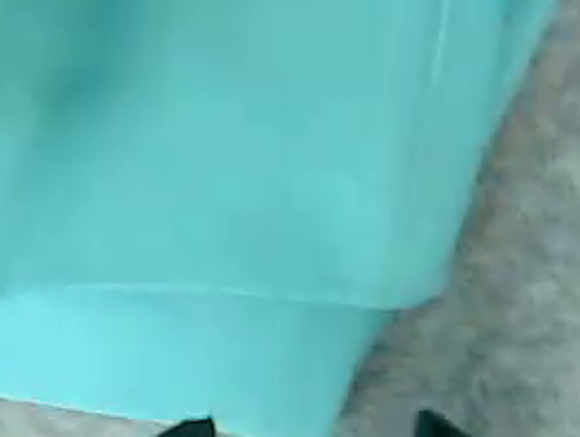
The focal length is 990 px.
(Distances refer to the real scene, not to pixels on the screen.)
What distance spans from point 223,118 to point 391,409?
74mm

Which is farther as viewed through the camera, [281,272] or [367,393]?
[367,393]

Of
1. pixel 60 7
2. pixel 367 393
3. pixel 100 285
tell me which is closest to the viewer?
pixel 60 7

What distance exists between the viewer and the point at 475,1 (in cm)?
15.5

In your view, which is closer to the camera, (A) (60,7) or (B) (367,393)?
(A) (60,7)

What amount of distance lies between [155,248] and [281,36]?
0.041 meters

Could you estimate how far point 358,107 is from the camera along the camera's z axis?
0.527 feet

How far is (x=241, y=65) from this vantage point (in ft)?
0.512

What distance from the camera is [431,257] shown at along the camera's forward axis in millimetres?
174

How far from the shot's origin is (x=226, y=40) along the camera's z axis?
0.154 metres

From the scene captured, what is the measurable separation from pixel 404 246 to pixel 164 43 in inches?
2.11

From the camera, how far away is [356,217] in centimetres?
16.9

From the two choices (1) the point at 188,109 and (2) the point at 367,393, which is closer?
(1) the point at 188,109

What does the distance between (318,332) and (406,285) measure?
19 millimetres

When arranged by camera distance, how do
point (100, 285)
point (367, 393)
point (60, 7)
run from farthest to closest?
1. point (367, 393)
2. point (100, 285)
3. point (60, 7)

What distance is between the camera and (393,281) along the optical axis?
17.4cm

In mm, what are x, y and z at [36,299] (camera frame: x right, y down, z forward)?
(-45, 14, 173)

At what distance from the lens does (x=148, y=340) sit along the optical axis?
18.1cm

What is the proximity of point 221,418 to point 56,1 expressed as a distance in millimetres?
84

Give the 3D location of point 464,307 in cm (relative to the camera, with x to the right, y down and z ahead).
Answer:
(3.3, 1.7, 18.9)

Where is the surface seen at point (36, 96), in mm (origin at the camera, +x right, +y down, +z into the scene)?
(-39, -19, 152)

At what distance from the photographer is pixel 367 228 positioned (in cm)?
17.0

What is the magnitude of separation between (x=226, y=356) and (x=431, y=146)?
0.054m
